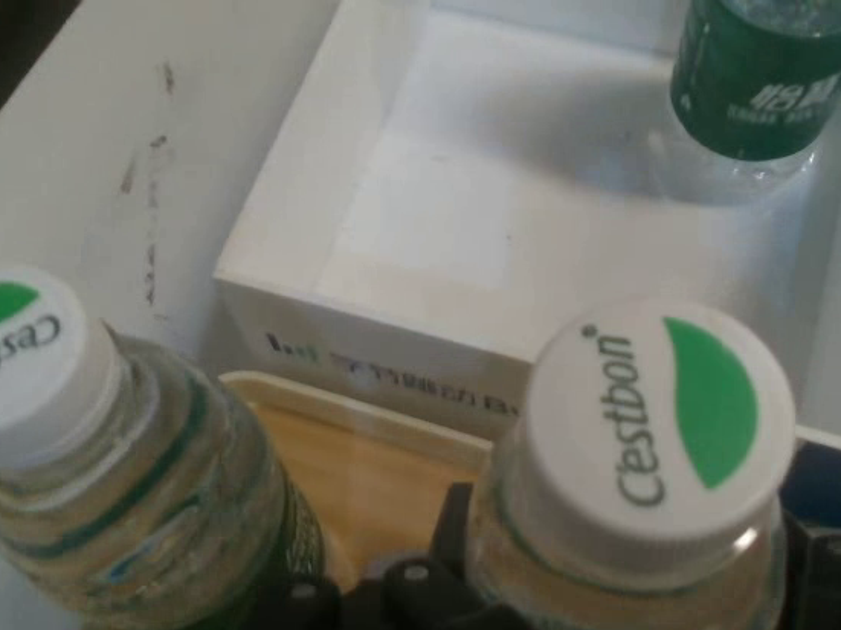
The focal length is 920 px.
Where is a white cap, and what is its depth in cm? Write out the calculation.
Pixel: (29, 369)
Opposite edges: (31, 269), (31, 467)
Span in the image = 467 − 269 = 198 px
Actual span ≈ 3.2 cm
Distance = focal length × actual span ÷ span in the image = 920 × 3.2 ÷ 198 = 14.9 cm
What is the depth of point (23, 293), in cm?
15.0
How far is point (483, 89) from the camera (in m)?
0.401
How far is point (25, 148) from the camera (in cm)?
40.1
